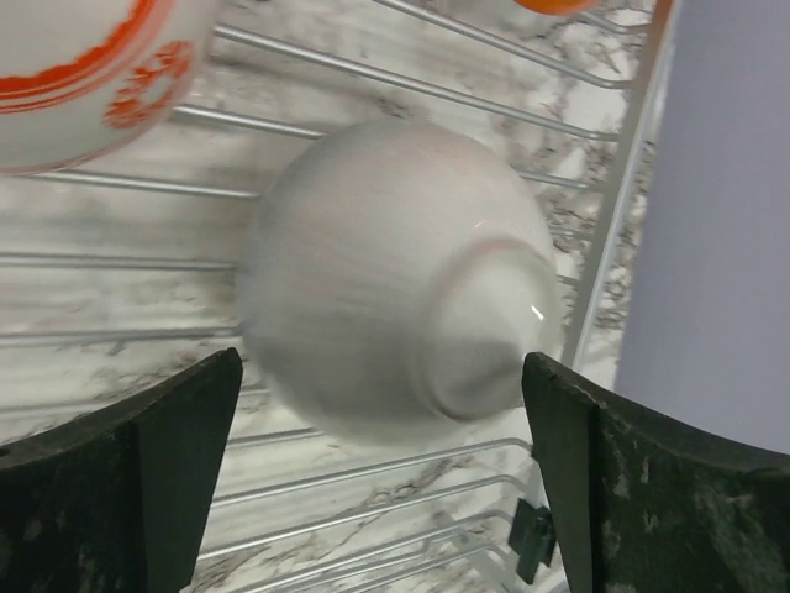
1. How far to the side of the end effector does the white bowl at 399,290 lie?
0.6 cm to the right
